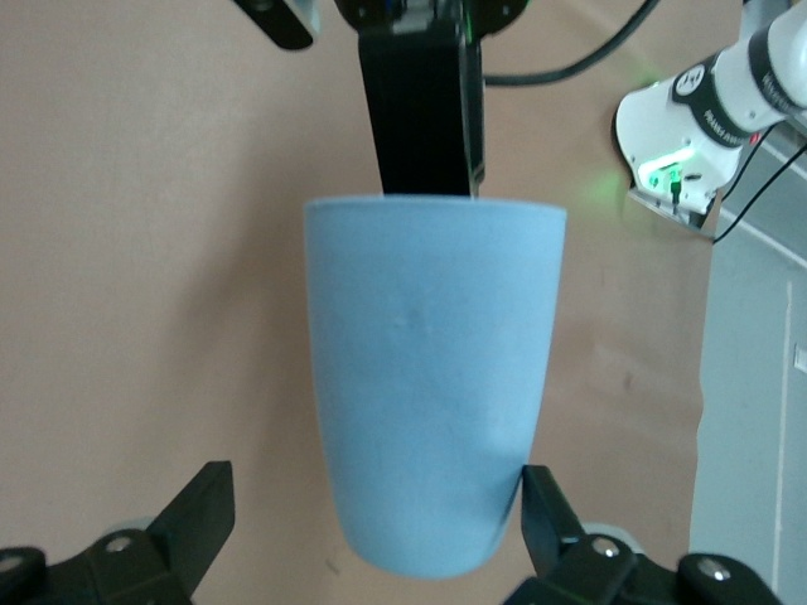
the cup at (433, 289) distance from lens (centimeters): 12
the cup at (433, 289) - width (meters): 0.07
